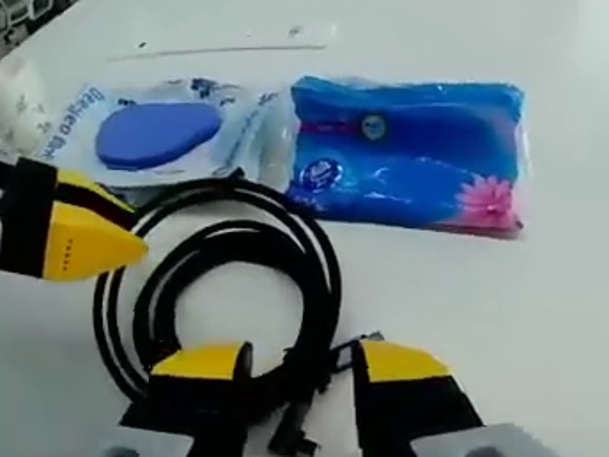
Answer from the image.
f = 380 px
Q1. How wide do my fingers need to spread to hold the blue tissue pack @ [425, 156]? Measure in metres. Round it.
A1. approximately 0.08 m

